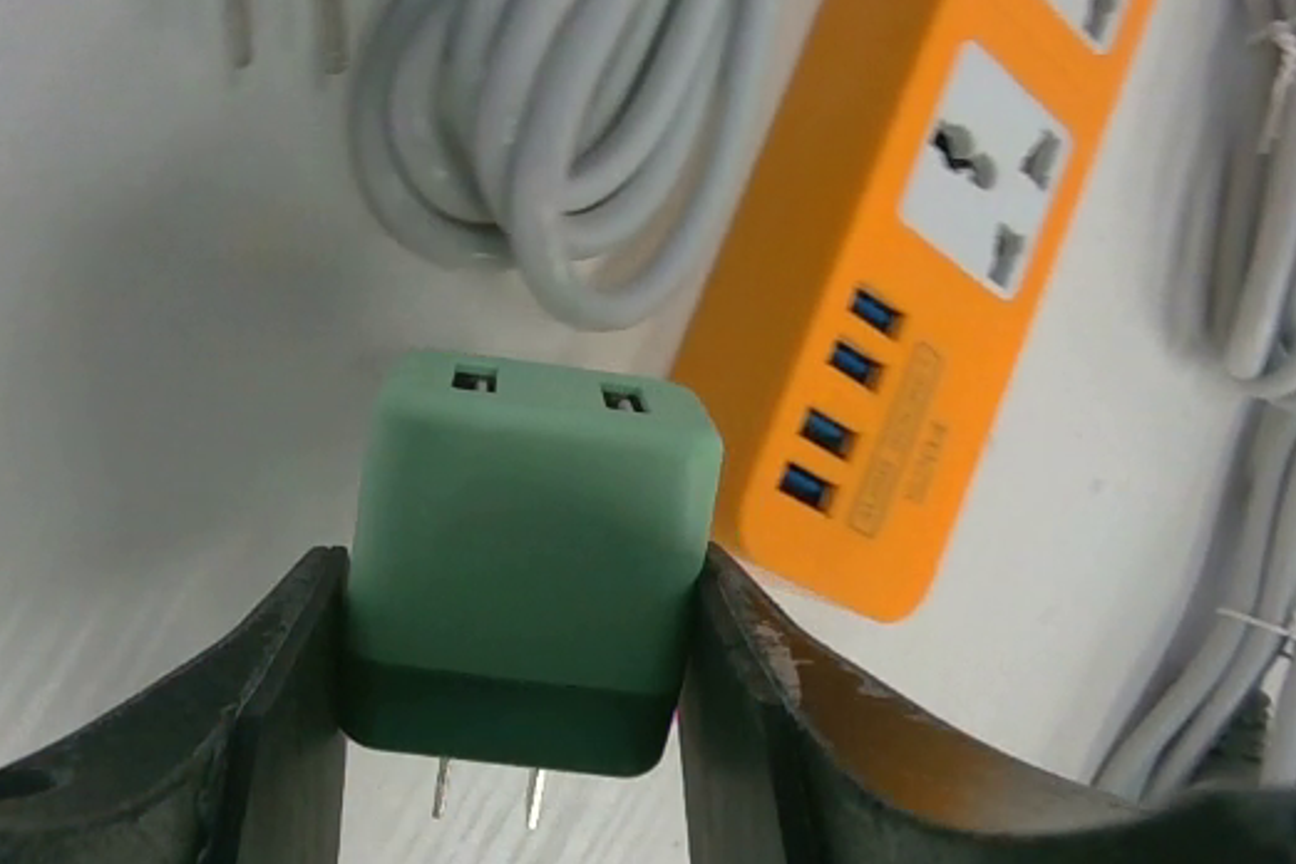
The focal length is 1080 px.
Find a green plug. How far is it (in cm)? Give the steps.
Pixel: (542, 468)
Endpoints: (356, 543), (691, 587)
Size in pixels = √((691 − 356)² + (587 − 543)²) = 338 px
Physical size ≈ 3.8 cm
Depth = focal length × physical size ÷ size in pixels = 1080 × 3.8 ÷ 338 = 12.1 cm
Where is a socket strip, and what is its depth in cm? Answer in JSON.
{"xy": [855, 333], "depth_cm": 17.1}
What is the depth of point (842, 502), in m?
0.17
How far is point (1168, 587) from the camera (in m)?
0.28
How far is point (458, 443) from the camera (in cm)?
11.6
